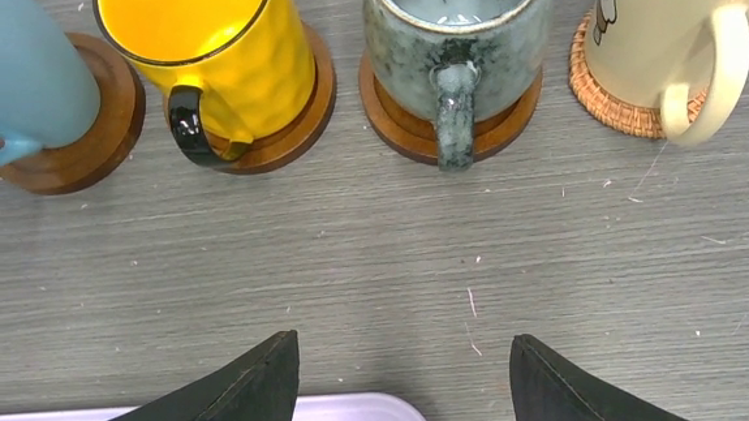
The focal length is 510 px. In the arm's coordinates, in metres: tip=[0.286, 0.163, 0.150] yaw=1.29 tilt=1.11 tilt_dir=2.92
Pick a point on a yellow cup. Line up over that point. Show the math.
Yellow cup: pixel (212, 33)
Going straight down, the gripper lands at: (433, 372)
Gap right in the image ~ -0.130 m
Gap up in the image ~ 0.203 m
Image right, in the arm's axes = (cos(yaw), sin(yaw)) = (cos(1.29), sin(1.29)) = (0.277, 0.961)
Image up, in the arm's axes = (-sin(yaw), cos(yaw)) = (-0.961, 0.277)
Move = gap right * image right + gap up * image up = -0.130 * (0.277, 0.961) + 0.203 * (-0.961, 0.277) = (-0.231, -0.069) m
New position = tip + move = (0.286, 0.163) + (-0.231, -0.069) = (0.055, 0.094) m
Length of the move = sqrt((-0.231)**2 + (-0.069)**2) = 0.241 m
Lined up already (within 0.02 m)? 0.241 >= 0.02, so no
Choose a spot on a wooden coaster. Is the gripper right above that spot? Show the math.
Wooden coaster: pixel (73, 167)
Going straight down, the gripper lands at: (433, 372)
Gap right in the image ~ -0.222 m
Gap up in the image ~ 0.125 m
Image right, in the arm's axes = (cos(yaw), sin(yaw)) = (cos(1.29), sin(1.29)) = (0.277, 0.961)
Image up, in the arm's axes = (-sin(yaw), cos(yaw)) = (-0.961, 0.277)
Move = gap right * image right + gap up * image up = -0.222 * (0.277, 0.961) + 0.125 * (-0.961, 0.277) = (-0.182, -0.179) m
New position = tip + move = (0.286, 0.163) + (-0.182, -0.179) = (0.104, -0.016) m
Length of the move = sqrt((-0.182)**2 + (-0.179)**2) = 0.255 m
Lined up (within 0.02 m)? 0.255 >= 0.02, so no
